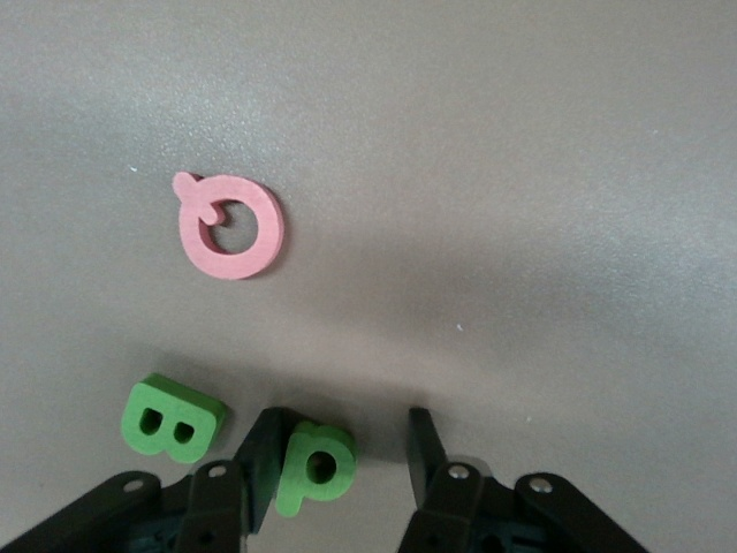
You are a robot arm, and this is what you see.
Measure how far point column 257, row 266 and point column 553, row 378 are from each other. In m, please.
About 0.105 metres, straight-line.
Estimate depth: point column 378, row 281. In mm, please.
Its depth is about 148 millimetres.
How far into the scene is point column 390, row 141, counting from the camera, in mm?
I'd say 141 millimetres.
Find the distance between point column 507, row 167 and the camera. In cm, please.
About 14.0 centimetres.
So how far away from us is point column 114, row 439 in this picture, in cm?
The depth is 16.1 centimetres.
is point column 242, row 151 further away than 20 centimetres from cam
No
